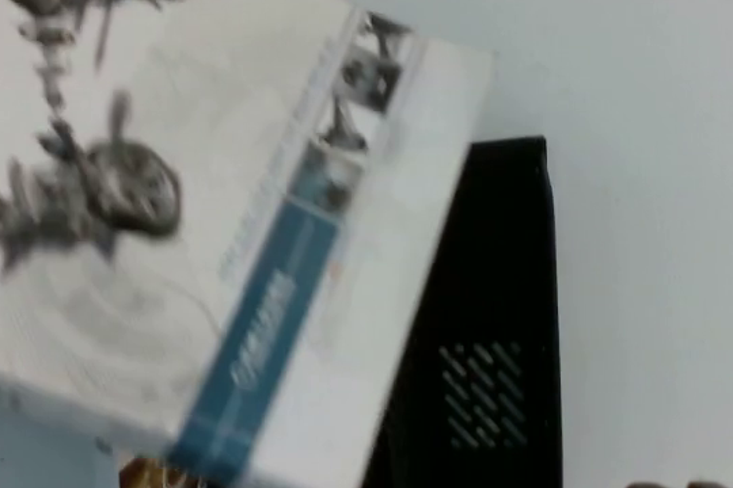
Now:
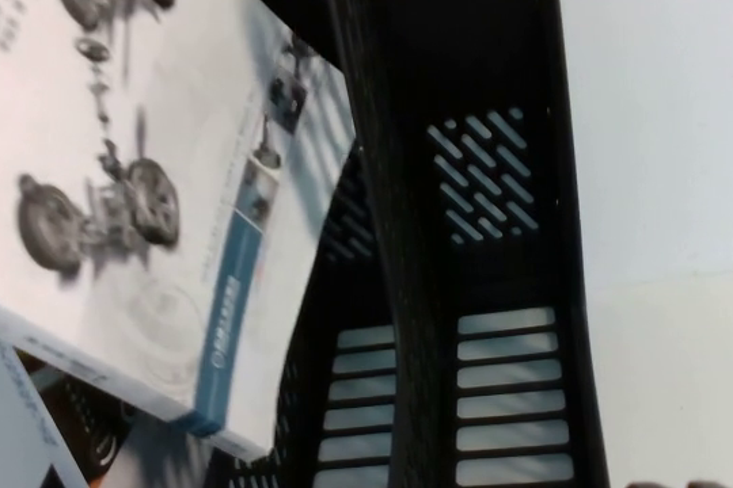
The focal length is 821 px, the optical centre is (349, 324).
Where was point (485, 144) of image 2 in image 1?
[487, 367]
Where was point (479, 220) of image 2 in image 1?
[476, 429]
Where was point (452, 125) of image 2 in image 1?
[461, 349]
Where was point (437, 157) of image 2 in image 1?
[445, 373]
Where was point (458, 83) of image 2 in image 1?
[469, 316]
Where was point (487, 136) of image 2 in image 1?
[490, 361]
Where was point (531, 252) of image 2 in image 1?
[519, 463]
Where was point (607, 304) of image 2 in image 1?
out of view
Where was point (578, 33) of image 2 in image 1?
[572, 290]
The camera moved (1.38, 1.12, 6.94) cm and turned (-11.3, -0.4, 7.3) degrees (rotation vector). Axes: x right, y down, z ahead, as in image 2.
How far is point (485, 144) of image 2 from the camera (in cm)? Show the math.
Same point in image 1: (487, 367)
Lens distortion: small
With the camera's turn undone = (487, 367) rotated by (11.3, 0.4, -7.3) degrees = (488, 186)
Parallax in y = 186 − 144 = 42 px
Pixels from centre = 186 − 324 = -138 px
Depth = (focal length × move down − pixels from centre × move ahead) / parallax = (821 × 1.12 − (-138) × 6.94) / 42 = (919.52 − (-957.72)) / 42 = 1877.24 / 42 = 44.7 cm
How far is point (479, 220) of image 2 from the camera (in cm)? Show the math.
Same point in image 1: (476, 429)
Lens distortion: small
With the camera's turn undone = (476, 429) rotated by (11.3, 0.4, -7.3) degrees = (483, 250)
Parallax in y = 250 − 220 = 30 px
Pixels from centre = 250 − 324 = -74 px
Depth = (focal length × move down − pixels from centre × move ahead) / parallax = (821 × 1.12 − (-74) × 6.94) / 30 = (919.52 − (-513.56)) / 30 = 1433.08 / 30 = 47.8 cm
